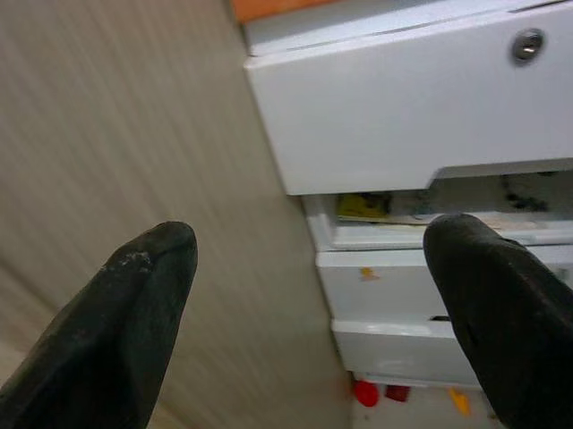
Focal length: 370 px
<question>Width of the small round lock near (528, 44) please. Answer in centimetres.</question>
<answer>The width of the small round lock near (528, 44) is 1.9 cm.</answer>
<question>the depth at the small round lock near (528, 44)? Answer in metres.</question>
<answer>From the lens, the small round lock near (528, 44) is about 0.246 m away.</answer>
